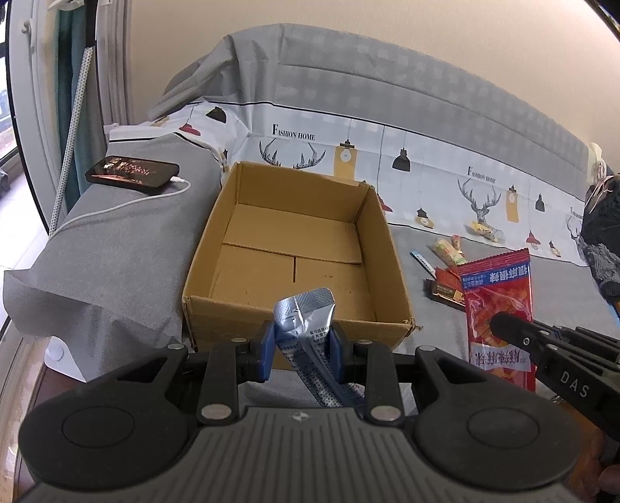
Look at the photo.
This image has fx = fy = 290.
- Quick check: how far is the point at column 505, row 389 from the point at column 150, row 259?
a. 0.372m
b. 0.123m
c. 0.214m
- a
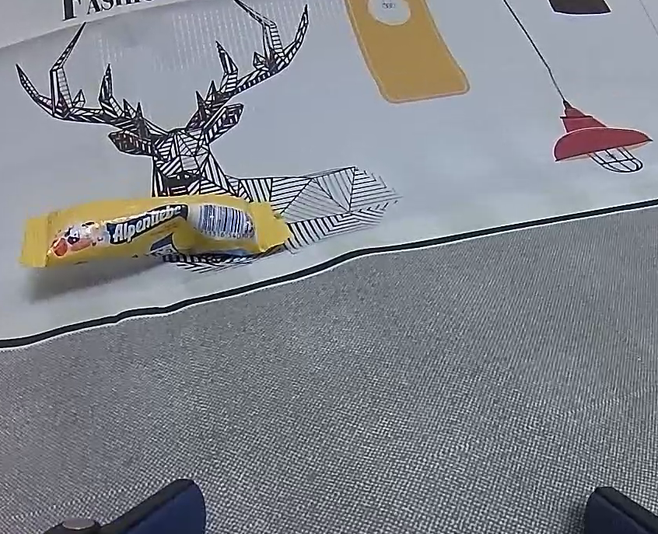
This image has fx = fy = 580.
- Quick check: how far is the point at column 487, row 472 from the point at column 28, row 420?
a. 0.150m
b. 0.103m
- a
